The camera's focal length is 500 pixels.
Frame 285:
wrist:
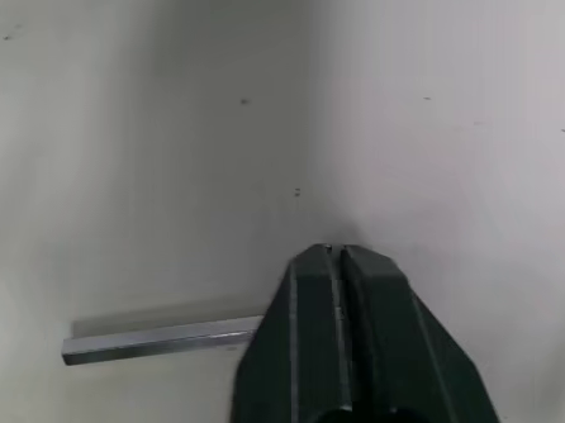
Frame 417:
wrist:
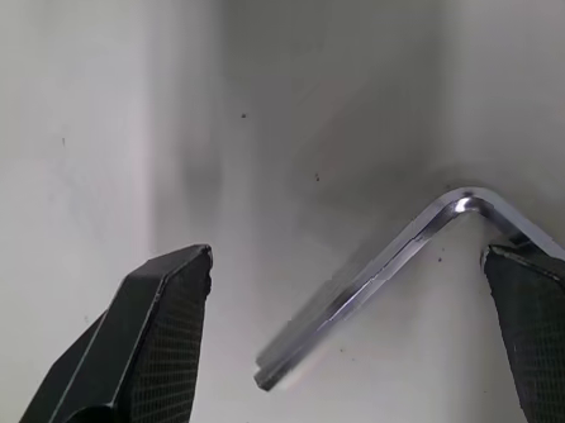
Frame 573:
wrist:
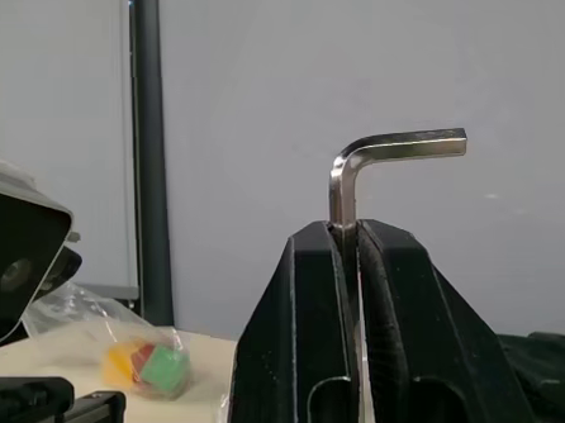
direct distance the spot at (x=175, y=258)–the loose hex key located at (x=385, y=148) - 985mm
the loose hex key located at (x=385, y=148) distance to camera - 96mm
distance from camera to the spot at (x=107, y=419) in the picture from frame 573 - 159mm
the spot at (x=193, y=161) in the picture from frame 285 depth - 104mm
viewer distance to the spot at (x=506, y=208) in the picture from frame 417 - 98mm
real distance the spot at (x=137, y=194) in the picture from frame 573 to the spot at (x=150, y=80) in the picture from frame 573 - 226mm
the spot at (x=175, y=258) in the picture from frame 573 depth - 1045mm
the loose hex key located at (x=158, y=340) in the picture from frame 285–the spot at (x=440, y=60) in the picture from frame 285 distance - 81mm
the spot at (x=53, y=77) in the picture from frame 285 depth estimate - 105mm
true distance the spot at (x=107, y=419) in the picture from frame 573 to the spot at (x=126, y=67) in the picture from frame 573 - 869mm
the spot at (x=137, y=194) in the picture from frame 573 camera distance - 1006mm
